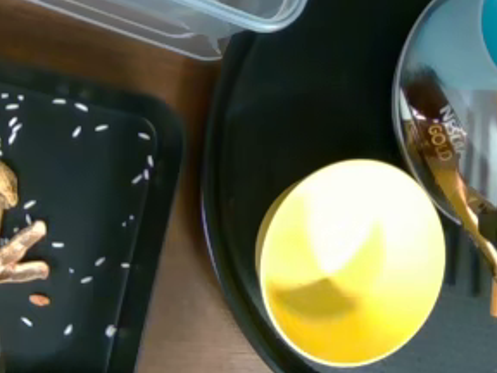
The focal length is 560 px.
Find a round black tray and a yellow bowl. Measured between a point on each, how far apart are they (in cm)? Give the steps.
Round black tray: at (301, 111), depth ≈ 36.4 cm
Yellow bowl: at (351, 239), depth ≈ 37.1 cm
Difference in the image plane ≈ 9.0 cm
Depth difference = 37.1 - 36.4 = 0.7 cm
Straight-line distance = √(difference in the image plane² + depth difference²) = √(9.0² + 0.7²) = 9.0 cm
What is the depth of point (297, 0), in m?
0.253
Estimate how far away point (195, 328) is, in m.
0.346
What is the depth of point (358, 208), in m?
0.361
